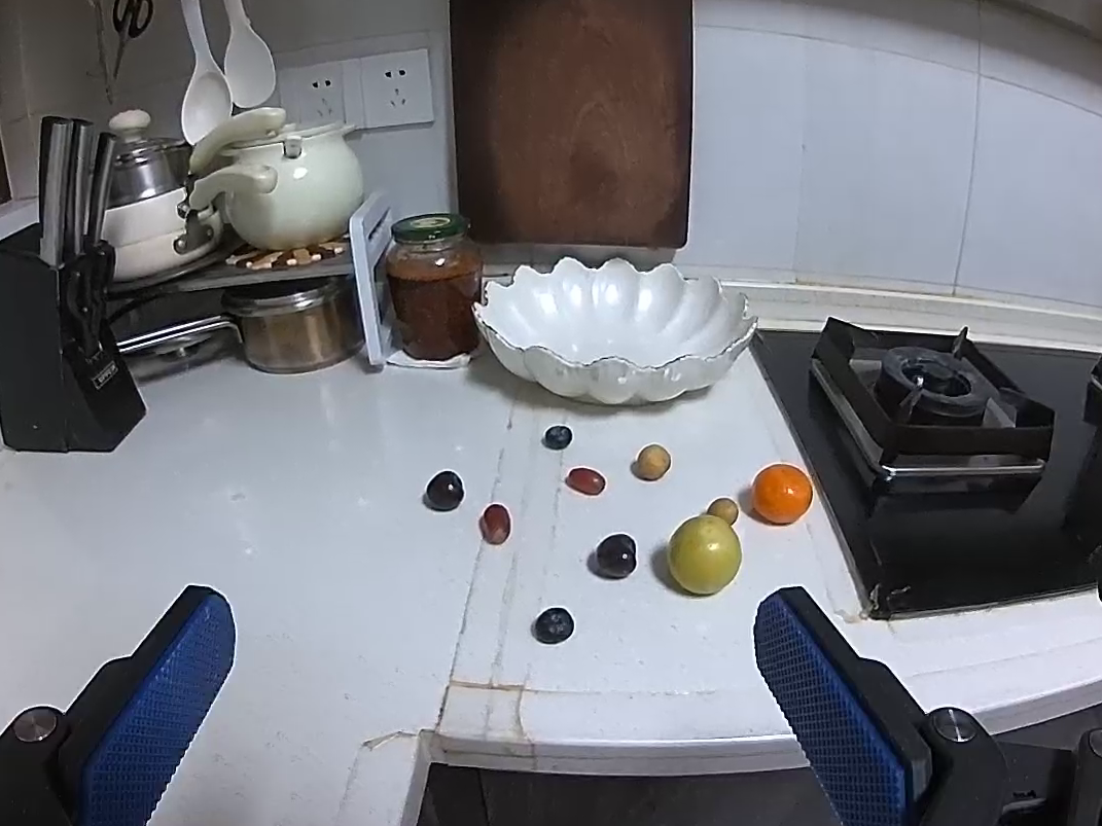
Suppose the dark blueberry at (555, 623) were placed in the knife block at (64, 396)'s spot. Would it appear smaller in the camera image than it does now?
yes
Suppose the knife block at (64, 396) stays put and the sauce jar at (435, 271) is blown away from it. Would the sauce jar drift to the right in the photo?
yes
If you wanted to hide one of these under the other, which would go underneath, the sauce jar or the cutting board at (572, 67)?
the sauce jar
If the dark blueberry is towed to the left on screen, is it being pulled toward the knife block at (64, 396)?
yes
